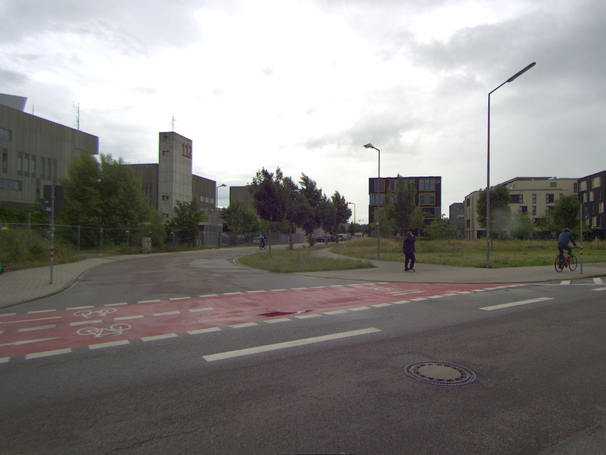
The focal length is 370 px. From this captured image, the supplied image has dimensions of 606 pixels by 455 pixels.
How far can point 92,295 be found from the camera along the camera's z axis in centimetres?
981

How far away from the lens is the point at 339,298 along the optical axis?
8.87m

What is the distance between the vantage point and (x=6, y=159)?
70.5m

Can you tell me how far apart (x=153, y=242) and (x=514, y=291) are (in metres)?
31.7

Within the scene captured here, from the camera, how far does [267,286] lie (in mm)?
10962

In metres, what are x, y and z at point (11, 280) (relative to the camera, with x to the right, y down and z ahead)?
(-9.69, 1.69, 13.01)

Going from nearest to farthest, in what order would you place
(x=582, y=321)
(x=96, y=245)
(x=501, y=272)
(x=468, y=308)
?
1. (x=582, y=321)
2. (x=468, y=308)
3. (x=501, y=272)
4. (x=96, y=245)

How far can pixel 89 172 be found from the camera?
33.8m

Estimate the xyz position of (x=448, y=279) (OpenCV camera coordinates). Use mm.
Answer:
(5205, 1785, 13056)

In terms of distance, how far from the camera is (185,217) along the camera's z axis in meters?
41.0

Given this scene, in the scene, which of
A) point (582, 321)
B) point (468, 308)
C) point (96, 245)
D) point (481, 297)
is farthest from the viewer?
point (96, 245)

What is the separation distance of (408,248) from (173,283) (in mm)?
9905

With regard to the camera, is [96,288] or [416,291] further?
[96,288]

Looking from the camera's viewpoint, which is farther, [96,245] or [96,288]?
[96,245]

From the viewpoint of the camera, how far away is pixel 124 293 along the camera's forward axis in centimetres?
1018

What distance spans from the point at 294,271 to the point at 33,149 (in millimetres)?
80037

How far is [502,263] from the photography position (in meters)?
18.2

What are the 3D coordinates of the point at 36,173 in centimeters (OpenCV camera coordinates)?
(-5171, -1000, 7588)

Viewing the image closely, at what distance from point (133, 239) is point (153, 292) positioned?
25816 mm

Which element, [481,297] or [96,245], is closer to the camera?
[481,297]

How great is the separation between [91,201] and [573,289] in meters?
33.5

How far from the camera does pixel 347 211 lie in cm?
6779

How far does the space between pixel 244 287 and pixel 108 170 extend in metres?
29.2
